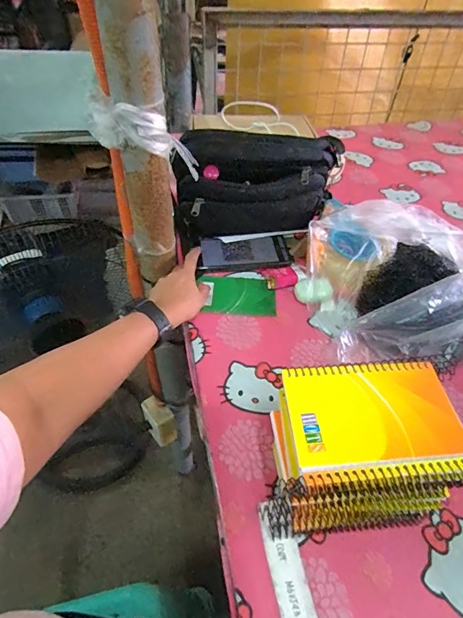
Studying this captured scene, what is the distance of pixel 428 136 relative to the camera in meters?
1.00

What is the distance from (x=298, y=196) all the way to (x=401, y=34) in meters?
0.71

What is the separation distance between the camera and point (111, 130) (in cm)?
43.4

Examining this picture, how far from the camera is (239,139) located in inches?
22.31

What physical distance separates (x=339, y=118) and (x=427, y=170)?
1.084 ft

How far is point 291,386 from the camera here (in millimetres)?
314

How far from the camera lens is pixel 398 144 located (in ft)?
3.22

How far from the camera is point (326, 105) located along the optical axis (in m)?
1.05

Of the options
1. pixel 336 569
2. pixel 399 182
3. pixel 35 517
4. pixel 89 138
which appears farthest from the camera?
pixel 89 138

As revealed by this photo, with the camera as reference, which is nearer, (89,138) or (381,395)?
(381,395)

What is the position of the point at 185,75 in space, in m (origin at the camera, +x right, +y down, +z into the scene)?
(-0.110, -0.555, 0.912)

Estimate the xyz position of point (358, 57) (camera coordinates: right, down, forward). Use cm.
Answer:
(32.6, -64.8, 98.5)

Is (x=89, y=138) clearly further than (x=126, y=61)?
Yes

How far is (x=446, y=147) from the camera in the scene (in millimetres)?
959

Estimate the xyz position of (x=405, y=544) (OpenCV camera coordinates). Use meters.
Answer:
(0.170, 0.230, 0.373)

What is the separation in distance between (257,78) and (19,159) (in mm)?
957

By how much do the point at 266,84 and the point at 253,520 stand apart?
101.5 centimetres

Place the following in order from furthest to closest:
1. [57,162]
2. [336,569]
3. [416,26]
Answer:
[57,162] > [416,26] > [336,569]

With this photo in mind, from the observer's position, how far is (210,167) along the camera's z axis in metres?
0.57

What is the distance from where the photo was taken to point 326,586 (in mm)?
350

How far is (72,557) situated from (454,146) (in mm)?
1515

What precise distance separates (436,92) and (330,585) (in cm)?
125.4
